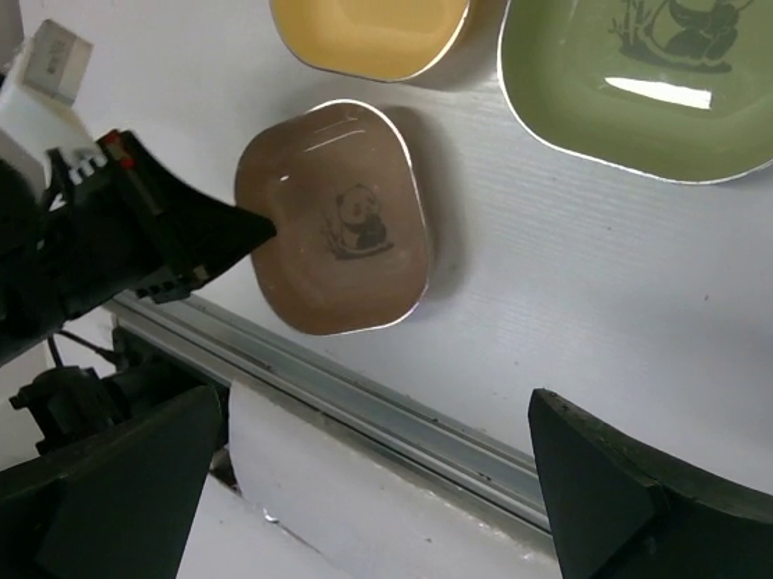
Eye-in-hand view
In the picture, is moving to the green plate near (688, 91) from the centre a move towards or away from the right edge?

towards

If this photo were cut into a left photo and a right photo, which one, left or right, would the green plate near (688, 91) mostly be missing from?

left

